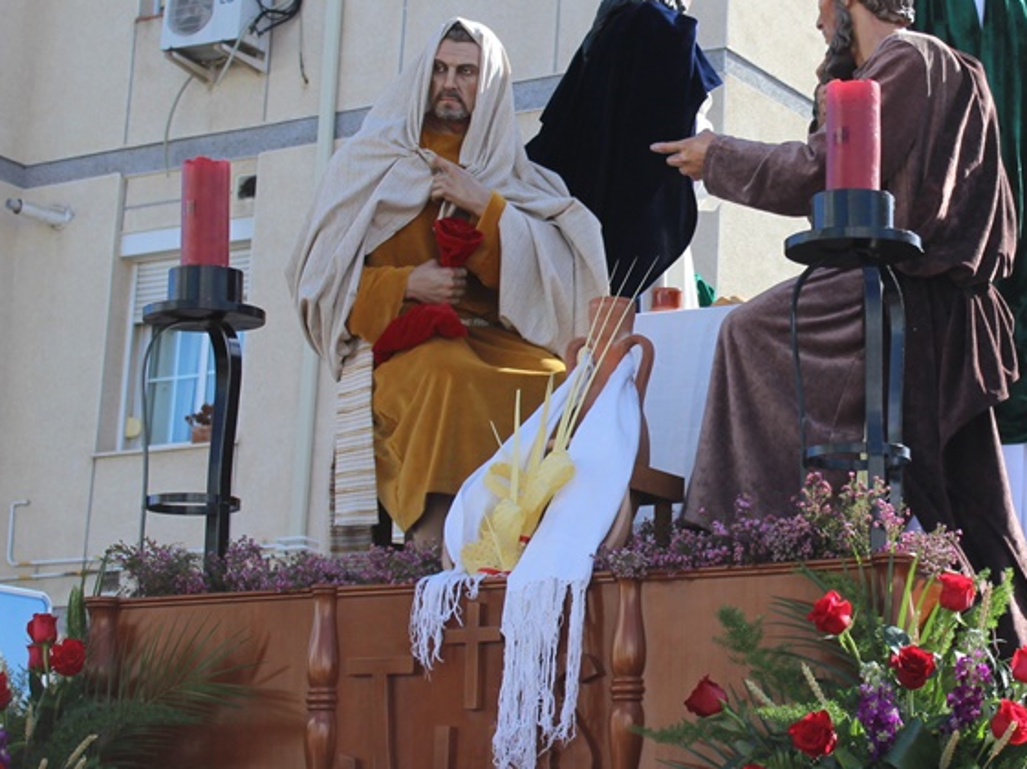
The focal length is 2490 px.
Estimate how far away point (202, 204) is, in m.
6.820
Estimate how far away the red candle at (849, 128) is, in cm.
546.5
